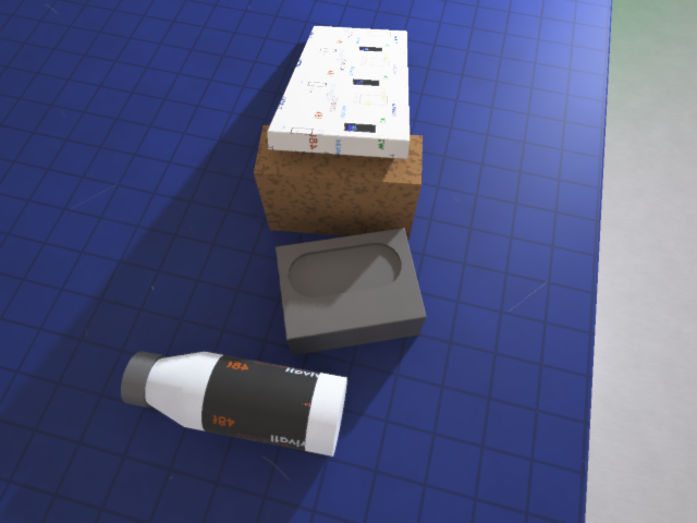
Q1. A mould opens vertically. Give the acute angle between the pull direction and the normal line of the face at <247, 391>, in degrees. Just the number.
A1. 1

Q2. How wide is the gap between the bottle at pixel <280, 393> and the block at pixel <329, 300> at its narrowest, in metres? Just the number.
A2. 0.013

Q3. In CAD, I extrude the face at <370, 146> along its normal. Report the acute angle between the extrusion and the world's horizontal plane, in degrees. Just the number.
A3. 24

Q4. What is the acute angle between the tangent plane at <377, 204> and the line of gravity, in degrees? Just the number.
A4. 0

